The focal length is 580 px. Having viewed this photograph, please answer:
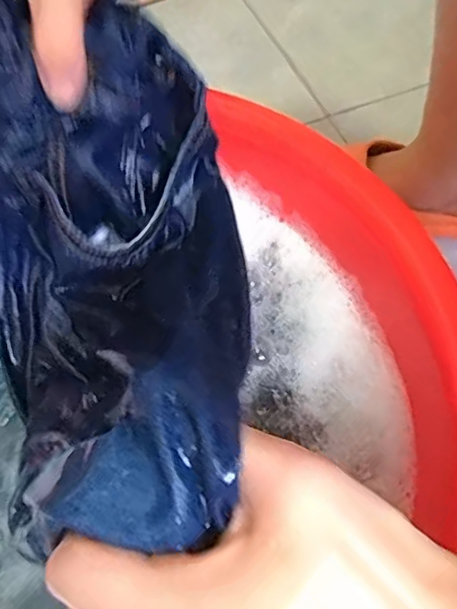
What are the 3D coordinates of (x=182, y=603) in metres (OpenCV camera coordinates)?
(-0.013, 0.082, 0.161)

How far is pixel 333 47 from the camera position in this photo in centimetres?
73.5

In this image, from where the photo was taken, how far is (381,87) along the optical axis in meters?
0.680

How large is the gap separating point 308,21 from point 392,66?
0.455ft

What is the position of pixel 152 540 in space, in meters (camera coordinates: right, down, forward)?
(-0.022, 0.070, 0.172)

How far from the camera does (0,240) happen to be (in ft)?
1.040

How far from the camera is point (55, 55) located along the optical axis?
253 mm

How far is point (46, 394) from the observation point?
0.993 feet

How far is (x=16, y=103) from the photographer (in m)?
0.264

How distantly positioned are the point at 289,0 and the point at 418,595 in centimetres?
79.0

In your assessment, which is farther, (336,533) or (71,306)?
(71,306)

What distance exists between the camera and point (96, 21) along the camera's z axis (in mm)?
261

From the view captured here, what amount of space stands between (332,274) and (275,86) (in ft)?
1.172

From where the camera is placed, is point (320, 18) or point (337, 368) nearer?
point (337, 368)

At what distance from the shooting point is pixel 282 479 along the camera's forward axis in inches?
6.58

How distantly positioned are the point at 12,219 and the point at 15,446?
0.496 ft

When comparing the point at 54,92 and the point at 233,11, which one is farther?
the point at 233,11

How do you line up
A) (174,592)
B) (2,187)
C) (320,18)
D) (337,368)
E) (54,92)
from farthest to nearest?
(320,18) → (337,368) → (2,187) → (54,92) → (174,592)

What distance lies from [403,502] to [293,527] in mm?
195

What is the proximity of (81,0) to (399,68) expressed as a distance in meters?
0.553

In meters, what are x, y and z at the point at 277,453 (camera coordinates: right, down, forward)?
(0.015, 0.044, 0.172)

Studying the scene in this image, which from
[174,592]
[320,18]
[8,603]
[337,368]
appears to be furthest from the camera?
[320,18]

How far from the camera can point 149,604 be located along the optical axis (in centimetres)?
16.2
